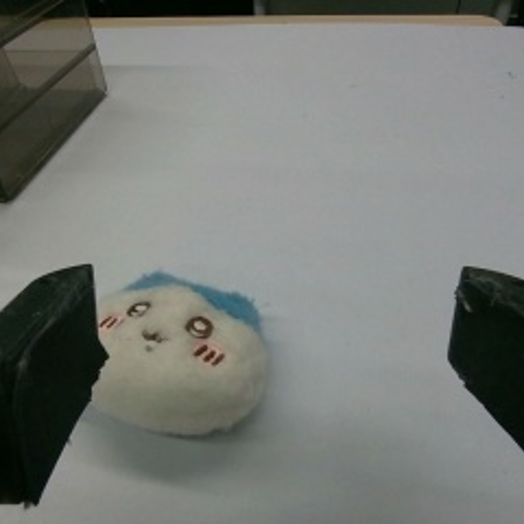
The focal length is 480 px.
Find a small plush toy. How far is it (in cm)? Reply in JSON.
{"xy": [180, 385], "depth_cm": 13.1}
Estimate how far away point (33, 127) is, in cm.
26.5
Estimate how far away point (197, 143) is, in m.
0.287
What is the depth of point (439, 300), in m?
0.188
